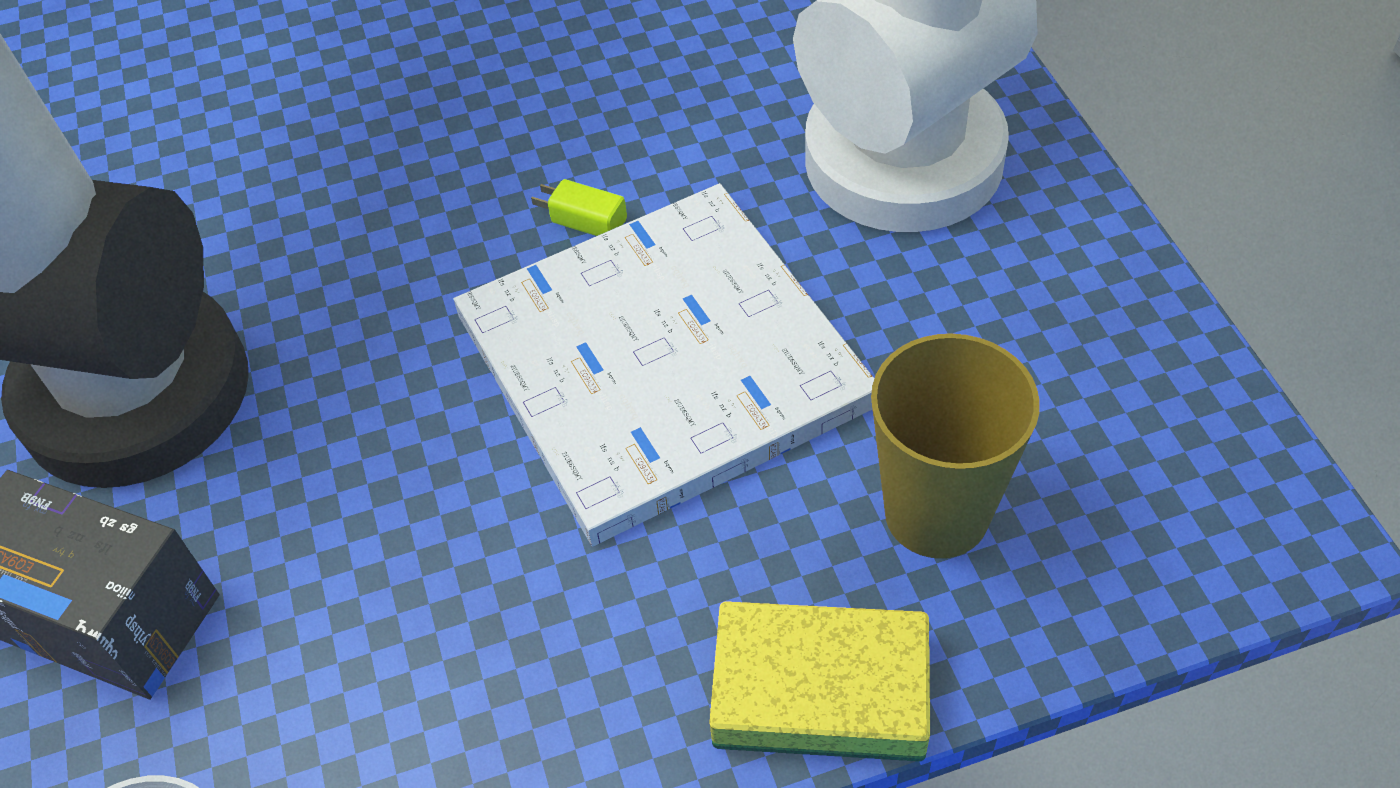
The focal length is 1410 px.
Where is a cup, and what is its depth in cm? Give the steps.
Location: (949, 423)
Edge pixels: (893, 534), (984, 339)
Size in the image = √((984 - 893)² + (534 - 339)²) = 215 px
Physical size ≈ 12.3 cm
Depth = focal length · physical size / size in the image = 1410 · 12.3 / 215 = 80.7 cm
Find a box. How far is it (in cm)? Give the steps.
Location: (662, 360)
Edge pixels: (521, 423), (800, 286)
Size in the image = √((800 - 521)² + (423 - 286)²) = 311 px
Physical size ≈ 19.6 cm
Depth = focal length · physical size / size in the image = 1410 · 19.6 / 311 = 88.9 cm
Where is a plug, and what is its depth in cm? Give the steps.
Location: (583, 207)
Edge pixels: (549, 198), (624, 220)
Size in the image = √((624 - 549)² + (220 - 198)²) = 78 px
Physical size ≈ 5.3 cm
Depth = focal length · physical size / size in the image = 1410 · 5.3 / 78 = 95.8 cm
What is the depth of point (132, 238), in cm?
75.9
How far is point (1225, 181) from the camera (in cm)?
202.9
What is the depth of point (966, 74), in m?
0.855
